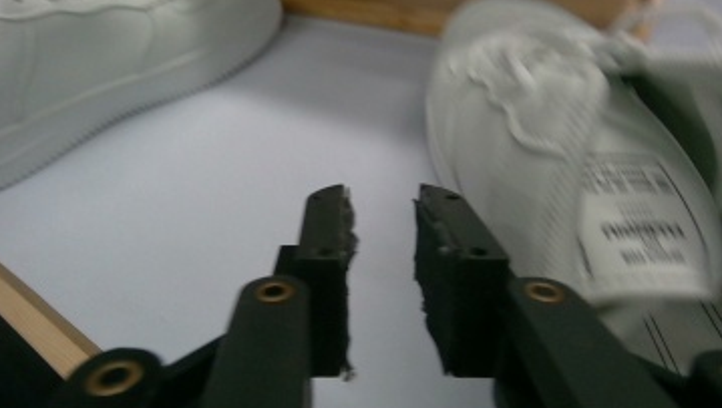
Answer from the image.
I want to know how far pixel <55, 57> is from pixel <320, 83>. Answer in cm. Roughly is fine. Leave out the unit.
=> 17
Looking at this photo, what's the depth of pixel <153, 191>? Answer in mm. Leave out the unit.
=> 268
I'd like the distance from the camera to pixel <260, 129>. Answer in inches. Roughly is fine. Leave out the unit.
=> 11
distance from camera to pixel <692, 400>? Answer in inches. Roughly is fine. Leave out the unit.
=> 2
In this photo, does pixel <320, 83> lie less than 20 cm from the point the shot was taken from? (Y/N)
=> N
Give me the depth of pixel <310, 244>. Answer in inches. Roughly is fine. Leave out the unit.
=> 3
